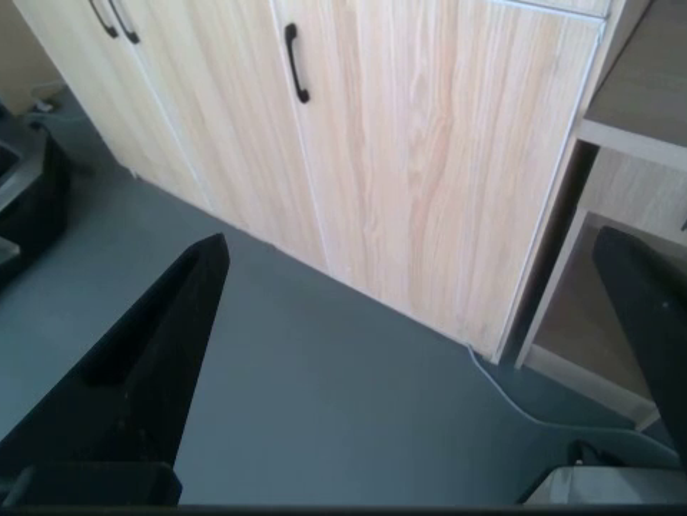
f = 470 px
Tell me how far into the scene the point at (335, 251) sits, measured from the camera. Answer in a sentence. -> The point at (335, 251) appears at a camera distance of 105 centimetres.
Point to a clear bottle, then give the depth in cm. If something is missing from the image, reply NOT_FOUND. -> NOT_FOUND
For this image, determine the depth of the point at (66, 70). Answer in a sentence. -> The depth of the point at (66, 70) is 119 centimetres.
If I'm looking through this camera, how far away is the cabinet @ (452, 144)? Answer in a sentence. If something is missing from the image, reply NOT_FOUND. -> The distance between the lens and the cabinet @ (452, 144) is 64 centimetres.
